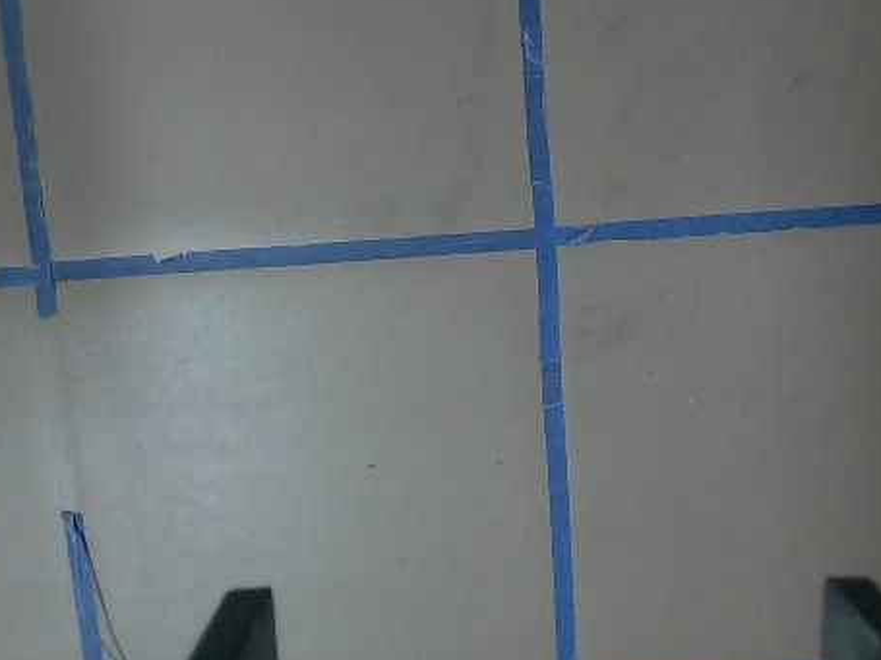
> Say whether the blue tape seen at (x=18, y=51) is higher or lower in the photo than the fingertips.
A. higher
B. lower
A. higher
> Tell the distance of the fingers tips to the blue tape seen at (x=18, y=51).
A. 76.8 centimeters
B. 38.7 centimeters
B. 38.7 centimeters
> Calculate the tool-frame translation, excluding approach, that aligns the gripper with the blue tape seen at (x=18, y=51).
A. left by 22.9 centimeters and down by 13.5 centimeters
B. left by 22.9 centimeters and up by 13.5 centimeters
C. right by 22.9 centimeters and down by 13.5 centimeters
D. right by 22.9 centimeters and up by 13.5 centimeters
B. left by 22.9 centimeters and up by 13.5 centimeters
